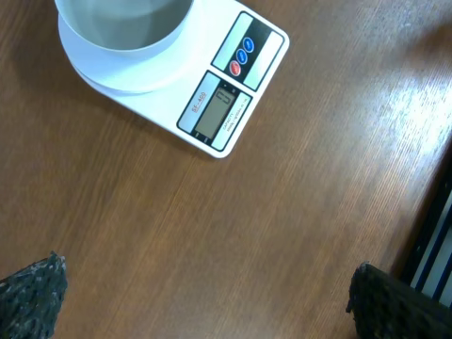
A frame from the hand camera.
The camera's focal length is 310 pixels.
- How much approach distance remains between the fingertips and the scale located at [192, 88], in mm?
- 247 millimetres
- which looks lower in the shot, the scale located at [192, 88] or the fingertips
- The fingertips
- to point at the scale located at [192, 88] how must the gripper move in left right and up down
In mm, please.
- Left 21 millimetres / up 10 millimetres
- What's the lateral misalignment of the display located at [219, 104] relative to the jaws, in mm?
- Right 7 millimetres
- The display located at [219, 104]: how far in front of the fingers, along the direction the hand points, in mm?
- 243 millimetres
